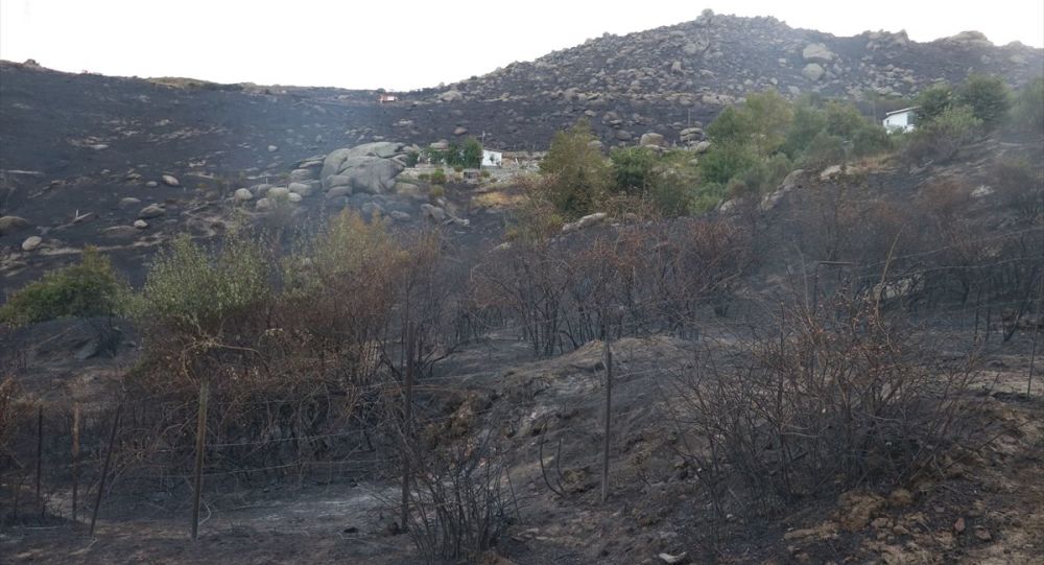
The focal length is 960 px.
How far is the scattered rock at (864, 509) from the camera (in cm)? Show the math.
Edges: (843, 503), (885, 503)
True span ≈ 31.3 cm
Span in pixels = 885 - 843 = 42 px
Distance = focal length × true span / span in pixels = 960 × 31.3 / 42 = 715.4 cm
